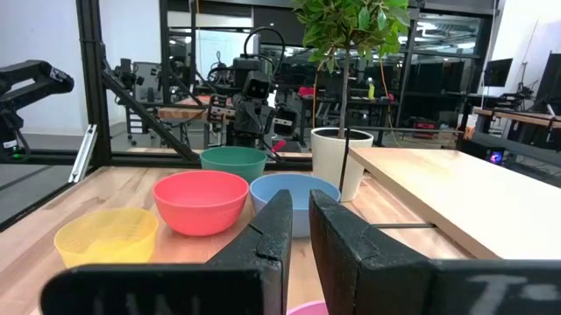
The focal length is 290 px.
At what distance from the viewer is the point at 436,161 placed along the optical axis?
1.321 ft

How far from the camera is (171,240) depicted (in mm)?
433

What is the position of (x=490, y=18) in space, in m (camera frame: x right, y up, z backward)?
(3.527, 2.313, -4.684)

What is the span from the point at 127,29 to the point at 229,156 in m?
3.91

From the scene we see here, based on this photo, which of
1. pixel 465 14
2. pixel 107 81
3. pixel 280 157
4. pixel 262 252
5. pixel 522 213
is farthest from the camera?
pixel 465 14

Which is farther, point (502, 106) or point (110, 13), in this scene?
point (502, 106)

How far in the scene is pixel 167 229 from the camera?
459 mm

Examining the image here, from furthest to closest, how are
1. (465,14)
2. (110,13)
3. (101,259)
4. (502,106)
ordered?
1. (465,14)
2. (502,106)
3. (110,13)
4. (101,259)

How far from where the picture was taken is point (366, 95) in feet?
17.17

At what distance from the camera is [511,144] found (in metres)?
3.31

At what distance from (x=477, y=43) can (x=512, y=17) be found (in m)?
0.53

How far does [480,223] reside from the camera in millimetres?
232

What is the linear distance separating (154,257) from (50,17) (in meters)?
4.31

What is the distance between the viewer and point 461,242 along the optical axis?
219 millimetres

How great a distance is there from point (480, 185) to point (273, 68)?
46.2 cm

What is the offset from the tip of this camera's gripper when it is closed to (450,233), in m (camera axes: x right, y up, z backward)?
(0.130, -0.043, -0.122)

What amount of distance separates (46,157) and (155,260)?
0.55 meters

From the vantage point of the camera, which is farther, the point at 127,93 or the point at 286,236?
the point at 127,93

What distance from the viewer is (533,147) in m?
3.10

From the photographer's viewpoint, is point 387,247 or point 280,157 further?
point 280,157

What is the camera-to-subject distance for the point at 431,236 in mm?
489

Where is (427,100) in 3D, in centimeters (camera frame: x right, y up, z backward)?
(270.2, 105.0, -512.8)

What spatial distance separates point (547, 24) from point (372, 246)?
5945mm

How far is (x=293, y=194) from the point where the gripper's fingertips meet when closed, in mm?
426

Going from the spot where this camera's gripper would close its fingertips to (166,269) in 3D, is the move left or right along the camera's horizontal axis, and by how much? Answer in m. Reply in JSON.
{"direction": "left", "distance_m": 0.024}

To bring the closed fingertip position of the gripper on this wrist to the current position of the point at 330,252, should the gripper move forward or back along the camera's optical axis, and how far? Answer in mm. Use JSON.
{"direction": "back", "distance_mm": 29}

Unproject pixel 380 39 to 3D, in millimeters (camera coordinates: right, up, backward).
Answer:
(192, 220, -528)
